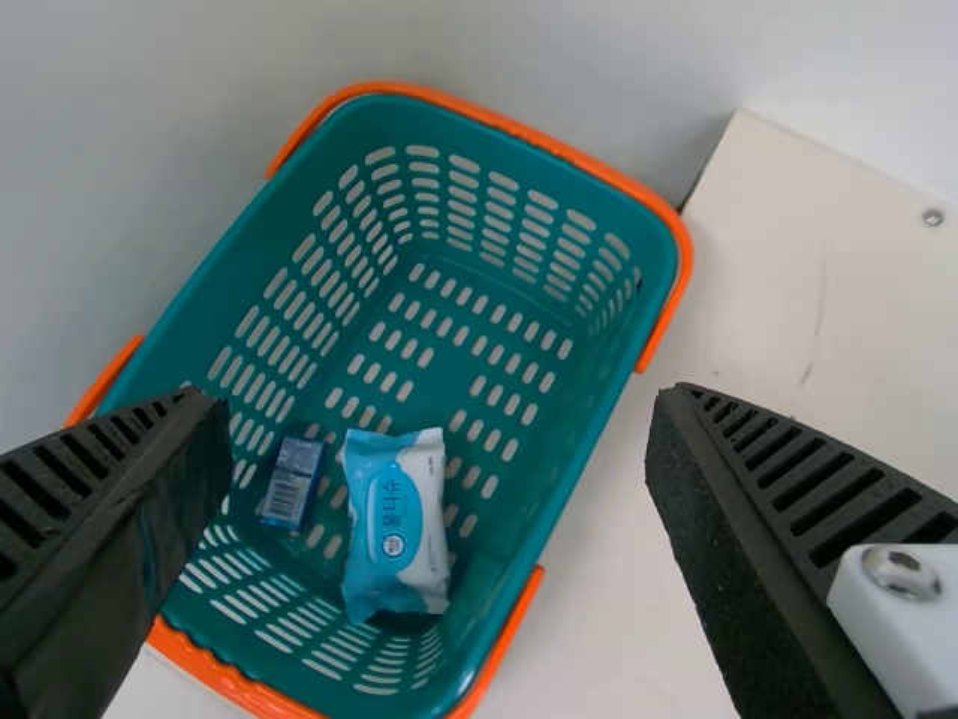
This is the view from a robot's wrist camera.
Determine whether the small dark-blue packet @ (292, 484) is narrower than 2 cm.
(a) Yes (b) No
(b)
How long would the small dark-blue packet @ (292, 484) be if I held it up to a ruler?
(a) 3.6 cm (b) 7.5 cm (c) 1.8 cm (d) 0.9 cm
(b)
